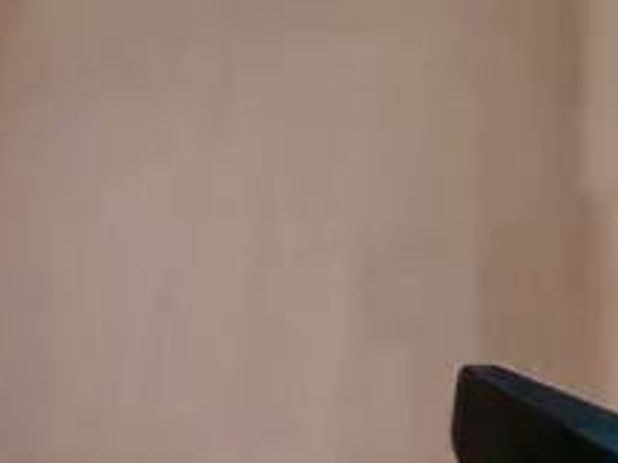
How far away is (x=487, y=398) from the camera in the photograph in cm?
10.8

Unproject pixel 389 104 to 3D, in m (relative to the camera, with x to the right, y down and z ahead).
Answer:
(0.016, -0.027, 0.207)

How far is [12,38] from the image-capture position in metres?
0.195

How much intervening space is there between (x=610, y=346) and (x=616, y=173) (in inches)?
1.47

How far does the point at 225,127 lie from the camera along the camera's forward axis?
0.197 meters

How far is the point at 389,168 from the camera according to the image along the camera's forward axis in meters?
0.201

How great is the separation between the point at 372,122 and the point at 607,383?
0.224 ft

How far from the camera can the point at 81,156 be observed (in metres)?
0.189

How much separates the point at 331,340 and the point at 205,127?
0.051 meters

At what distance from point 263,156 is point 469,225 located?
44 millimetres

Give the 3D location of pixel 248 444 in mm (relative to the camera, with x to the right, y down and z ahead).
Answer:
(-12, 40, 175)

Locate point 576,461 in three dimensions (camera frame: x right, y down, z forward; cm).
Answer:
(2.4, 2.1, 9.2)

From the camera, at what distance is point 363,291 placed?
0.191 metres

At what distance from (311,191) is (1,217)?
63mm

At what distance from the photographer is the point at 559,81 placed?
0.217m

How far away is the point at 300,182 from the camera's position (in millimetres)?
196

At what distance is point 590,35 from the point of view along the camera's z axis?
8.76 inches

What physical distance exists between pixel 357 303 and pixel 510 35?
0.072 metres
